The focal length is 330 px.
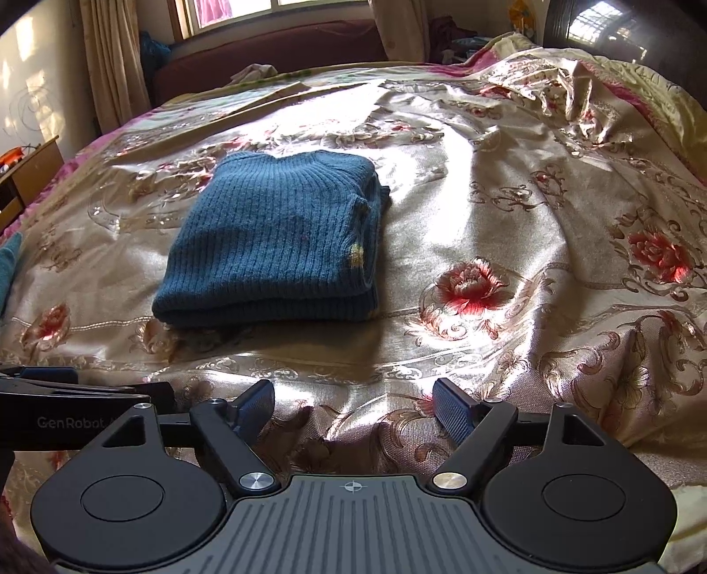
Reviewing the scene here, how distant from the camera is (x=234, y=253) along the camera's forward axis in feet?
0.743

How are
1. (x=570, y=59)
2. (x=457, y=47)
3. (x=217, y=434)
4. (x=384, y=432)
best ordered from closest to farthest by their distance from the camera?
(x=217, y=434) → (x=384, y=432) → (x=570, y=59) → (x=457, y=47)

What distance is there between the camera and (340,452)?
0.474 ft

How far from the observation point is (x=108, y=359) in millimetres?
203

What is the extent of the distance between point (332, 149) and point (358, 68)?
861mm

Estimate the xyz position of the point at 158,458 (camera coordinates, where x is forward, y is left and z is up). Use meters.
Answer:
(0.057, 0.043, -0.033)

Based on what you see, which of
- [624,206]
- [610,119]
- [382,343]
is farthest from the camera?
[610,119]

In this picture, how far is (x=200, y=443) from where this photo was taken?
0.073m

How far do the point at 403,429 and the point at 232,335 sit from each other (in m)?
0.135

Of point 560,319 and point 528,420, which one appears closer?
point 528,420

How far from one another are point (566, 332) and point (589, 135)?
557 millimetres

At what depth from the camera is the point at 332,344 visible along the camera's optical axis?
20.9 cm

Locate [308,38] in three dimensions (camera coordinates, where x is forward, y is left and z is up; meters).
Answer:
(1.543, 0.289, 1.659)

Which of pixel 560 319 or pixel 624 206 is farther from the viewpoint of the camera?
pixel 624 206

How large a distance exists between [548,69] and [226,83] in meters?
1.944

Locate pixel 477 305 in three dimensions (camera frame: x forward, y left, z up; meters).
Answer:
(0.212, -0.083, 0.000)

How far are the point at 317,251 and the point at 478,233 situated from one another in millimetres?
131

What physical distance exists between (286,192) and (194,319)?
0.421ft

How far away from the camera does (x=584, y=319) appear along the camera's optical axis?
0.179 meters

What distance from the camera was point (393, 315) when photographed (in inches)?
8.83

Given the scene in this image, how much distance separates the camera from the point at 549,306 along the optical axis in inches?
6.80

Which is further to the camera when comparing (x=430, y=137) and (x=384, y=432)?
(x=430, y=137)

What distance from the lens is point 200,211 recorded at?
247mm
